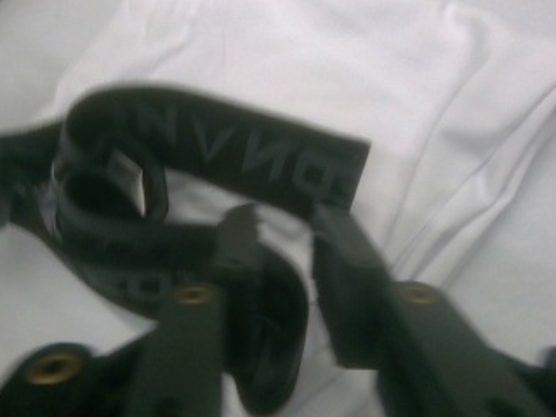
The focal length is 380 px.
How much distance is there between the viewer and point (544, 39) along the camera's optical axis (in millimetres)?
165

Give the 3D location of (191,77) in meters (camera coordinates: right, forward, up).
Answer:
(-0.045, 0.193, 0.068)

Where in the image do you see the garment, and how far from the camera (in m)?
(370,77), 0.174 m

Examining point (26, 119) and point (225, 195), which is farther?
point (26, 119)

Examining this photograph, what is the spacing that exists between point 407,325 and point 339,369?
6.3 cm

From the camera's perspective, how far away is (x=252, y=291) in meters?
0.075

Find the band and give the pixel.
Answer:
(231, 152)

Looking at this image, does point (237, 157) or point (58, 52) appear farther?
point (58, 52)

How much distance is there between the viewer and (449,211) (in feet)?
0.479

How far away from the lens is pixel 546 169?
146 millimetres

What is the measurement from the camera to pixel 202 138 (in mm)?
146

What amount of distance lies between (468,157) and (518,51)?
5.4cm

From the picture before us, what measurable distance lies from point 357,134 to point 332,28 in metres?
0.061

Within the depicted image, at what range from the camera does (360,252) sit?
0.273 ft

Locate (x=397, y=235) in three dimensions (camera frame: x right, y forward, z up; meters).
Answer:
(0.045, 0.147, -0.010)

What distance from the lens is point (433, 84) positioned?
16.7 cm

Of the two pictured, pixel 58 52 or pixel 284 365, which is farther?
pixel 58 52

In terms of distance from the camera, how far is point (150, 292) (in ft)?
0.345

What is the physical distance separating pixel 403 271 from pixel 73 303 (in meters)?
0.139
